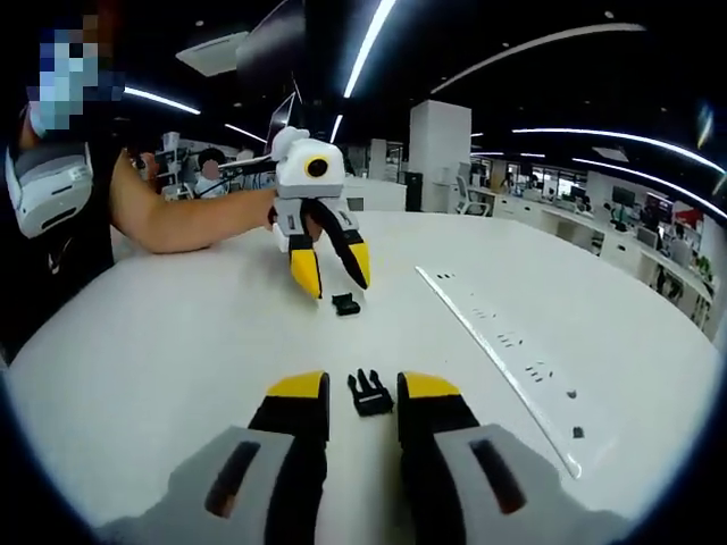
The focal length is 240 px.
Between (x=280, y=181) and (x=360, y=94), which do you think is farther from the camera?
(x=360, y=94)

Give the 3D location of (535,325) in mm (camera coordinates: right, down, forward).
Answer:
(167, 54, 182)

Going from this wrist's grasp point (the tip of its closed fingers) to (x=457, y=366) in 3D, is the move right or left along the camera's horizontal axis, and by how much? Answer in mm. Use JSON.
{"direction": "right", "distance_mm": 54}

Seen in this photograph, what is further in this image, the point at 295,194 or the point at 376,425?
the point at 295,194

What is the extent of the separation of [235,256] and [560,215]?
2485mm

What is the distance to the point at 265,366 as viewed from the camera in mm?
143

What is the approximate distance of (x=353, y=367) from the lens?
148 mm

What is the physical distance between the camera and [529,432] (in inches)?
3.41

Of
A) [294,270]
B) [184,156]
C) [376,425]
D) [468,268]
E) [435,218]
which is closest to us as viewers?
[376,425]

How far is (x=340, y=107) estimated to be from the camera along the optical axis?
458.8 cm

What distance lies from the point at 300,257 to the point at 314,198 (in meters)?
0.081

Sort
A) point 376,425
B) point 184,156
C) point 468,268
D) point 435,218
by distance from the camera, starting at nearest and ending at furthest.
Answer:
1. point 376,425
2. point 468,268
3. point 435,218
4. point 184,156

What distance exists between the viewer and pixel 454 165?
4.063m

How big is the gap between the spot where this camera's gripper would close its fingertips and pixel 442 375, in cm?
4.5

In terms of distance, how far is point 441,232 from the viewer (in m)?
0.494

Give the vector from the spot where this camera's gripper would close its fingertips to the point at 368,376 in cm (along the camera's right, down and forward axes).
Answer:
(-0.7, 1.3, 1.3)

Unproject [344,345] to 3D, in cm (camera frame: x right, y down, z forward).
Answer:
(-1.2, 5.6, 16.8)

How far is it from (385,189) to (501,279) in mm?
1891

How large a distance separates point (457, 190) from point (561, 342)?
3.625 m

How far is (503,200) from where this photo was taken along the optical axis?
232.7 cm

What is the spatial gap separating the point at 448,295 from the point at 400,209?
1969mm

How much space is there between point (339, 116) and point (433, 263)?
19.595 ft

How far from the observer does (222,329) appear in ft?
0.567

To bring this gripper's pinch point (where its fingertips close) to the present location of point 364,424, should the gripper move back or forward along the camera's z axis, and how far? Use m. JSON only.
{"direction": "back", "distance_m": 0.020}

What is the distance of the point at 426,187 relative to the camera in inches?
170.56

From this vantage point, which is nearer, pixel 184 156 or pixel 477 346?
pixel 477 346

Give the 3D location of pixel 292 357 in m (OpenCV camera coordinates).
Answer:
(-0.048, 0.061, 0.153)
